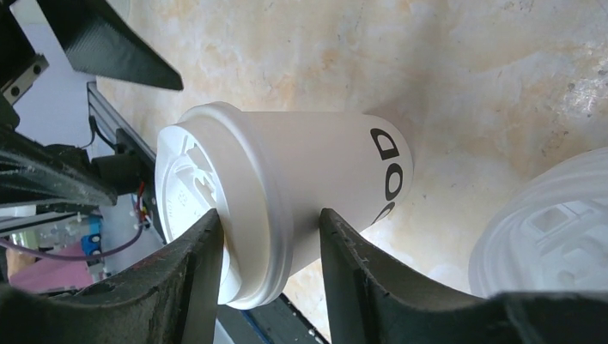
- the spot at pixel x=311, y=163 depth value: 5.9 inches.
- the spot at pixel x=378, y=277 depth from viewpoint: 3.2 inches.
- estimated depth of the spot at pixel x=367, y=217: 7.1 inches.
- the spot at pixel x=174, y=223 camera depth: 6.8 inches.
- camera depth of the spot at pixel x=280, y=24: 10.6 inches.
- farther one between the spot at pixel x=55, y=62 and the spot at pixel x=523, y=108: The spot at pixel x=55, y=62.
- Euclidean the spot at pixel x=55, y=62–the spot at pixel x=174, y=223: 27.3 inches.
